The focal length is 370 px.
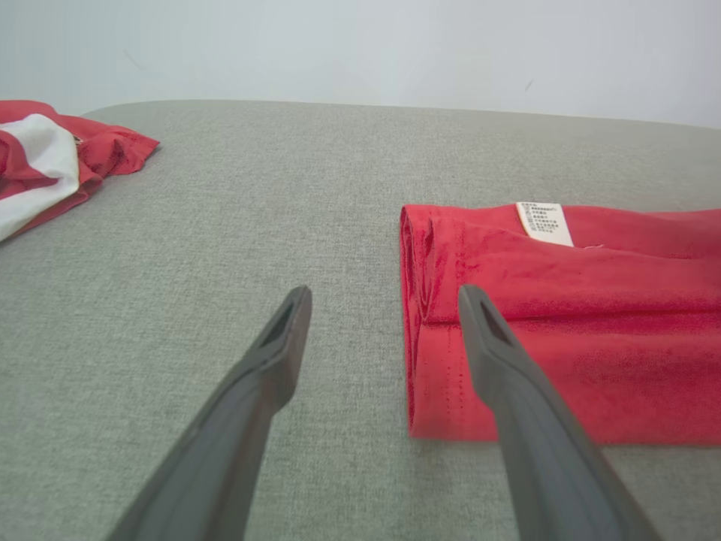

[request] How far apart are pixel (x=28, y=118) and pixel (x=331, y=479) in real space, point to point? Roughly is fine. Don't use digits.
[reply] Twenty-eight centimetres
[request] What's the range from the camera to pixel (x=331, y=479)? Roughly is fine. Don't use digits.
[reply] Thirteen centimetres
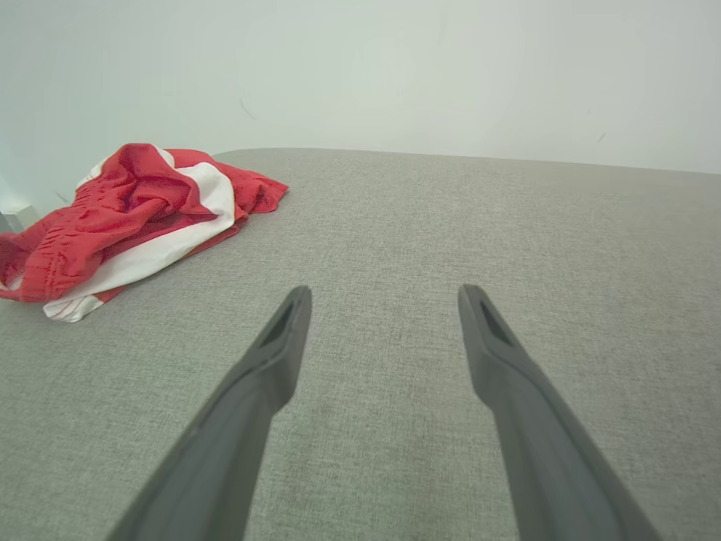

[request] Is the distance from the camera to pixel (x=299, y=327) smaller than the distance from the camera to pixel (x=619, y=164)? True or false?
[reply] True
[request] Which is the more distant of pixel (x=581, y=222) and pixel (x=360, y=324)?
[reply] Pixel (x=581, y=222)
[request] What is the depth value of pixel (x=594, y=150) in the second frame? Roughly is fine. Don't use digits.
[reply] Fifty-seven centimetres
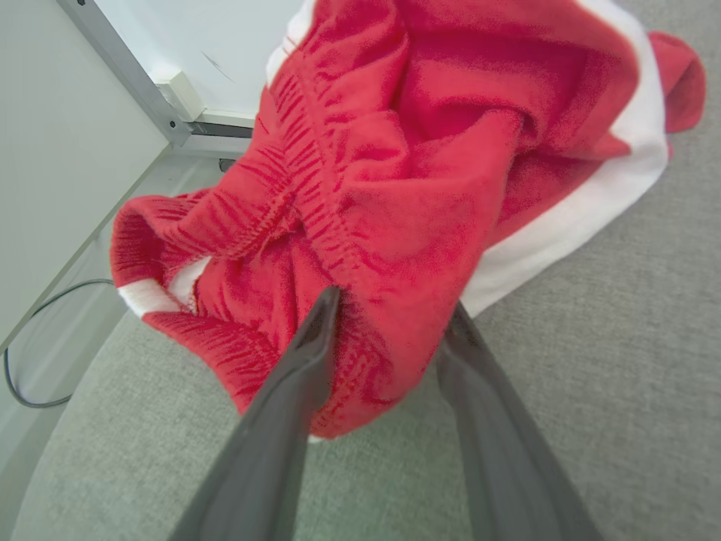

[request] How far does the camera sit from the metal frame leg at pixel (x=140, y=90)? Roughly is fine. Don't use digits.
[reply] Sixty-three centimetres
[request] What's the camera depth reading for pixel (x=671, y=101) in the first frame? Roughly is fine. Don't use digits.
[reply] Fifty-four centimetres
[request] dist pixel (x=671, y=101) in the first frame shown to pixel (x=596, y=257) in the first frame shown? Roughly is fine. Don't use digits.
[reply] Fifty-nine centimetres
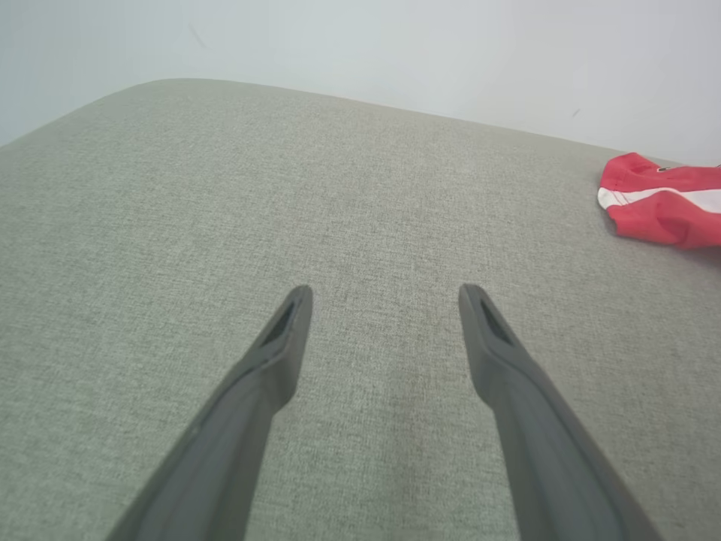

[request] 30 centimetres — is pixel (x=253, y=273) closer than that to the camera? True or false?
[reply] True
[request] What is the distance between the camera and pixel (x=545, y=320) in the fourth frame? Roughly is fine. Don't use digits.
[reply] Nineteen centimetres
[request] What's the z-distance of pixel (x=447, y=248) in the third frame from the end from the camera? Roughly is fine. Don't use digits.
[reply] Twenty-seven centimetres
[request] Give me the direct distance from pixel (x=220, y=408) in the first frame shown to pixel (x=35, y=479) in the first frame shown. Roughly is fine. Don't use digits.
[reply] Thirteen centimetres
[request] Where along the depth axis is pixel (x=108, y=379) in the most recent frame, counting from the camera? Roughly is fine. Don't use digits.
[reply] Sixteen centimetres
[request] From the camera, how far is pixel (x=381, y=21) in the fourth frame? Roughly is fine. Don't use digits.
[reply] Fifty-one centimetres
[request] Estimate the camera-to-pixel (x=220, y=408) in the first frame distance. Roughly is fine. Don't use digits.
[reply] Seven centimetres
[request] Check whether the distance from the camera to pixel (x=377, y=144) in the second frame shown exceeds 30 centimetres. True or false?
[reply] True
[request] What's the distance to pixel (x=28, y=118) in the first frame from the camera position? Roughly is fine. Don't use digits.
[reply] Twenty-four centimetres
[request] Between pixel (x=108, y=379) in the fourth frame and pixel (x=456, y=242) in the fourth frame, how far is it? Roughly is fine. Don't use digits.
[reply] Nineteen centimetres
